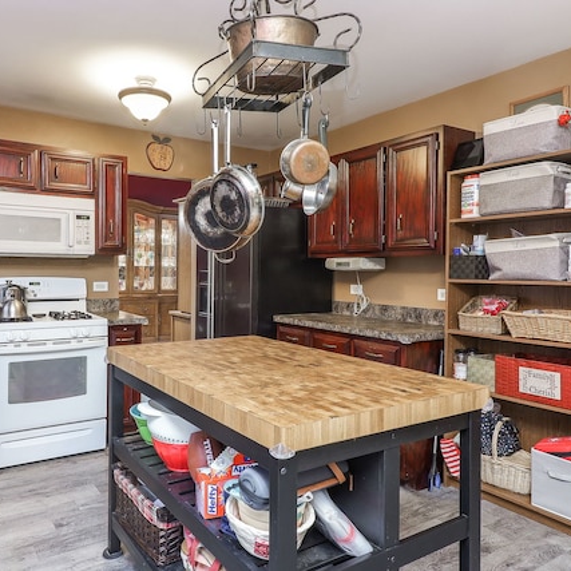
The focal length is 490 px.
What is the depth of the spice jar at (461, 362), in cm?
302.0
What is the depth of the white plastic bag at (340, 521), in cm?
136.3
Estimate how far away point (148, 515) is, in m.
1.87
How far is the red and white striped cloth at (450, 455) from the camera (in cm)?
296.7
